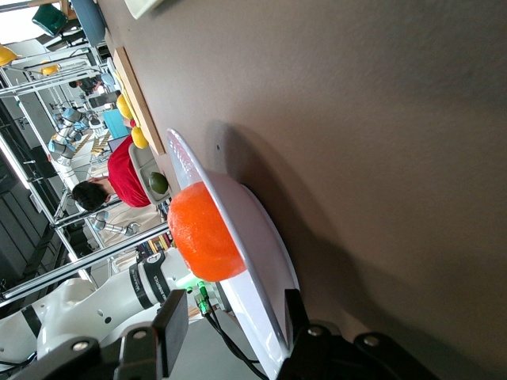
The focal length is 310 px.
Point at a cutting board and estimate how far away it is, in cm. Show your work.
Position in the image: (122, 63)
Edge pixels: (115, 49), (158, 154)
Apparent span = √((158 − 115)² + (154 − 49)²) = 113 px
Real span ≈ 23.4 cm
Distance from the camera = focal length × real span ÷ apparent span = 310 × 23.4 ÷ 113 = 64.2 cm
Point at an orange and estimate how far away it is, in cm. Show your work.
Position in the image: (201, 235)
Edge pixels: (179, 193), (222, 279)
Apparent span = √((222 − 179)² + (279 − 193)²) = 96 px
Real span ≈ 6.3 cm
Distance from the camera = focal length × real span ÷ apparent span = 310 × 6.3 ÷ 96 = 20.3 cm
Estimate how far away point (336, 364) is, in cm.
10.3
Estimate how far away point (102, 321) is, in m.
0.665
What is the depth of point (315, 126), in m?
0.116
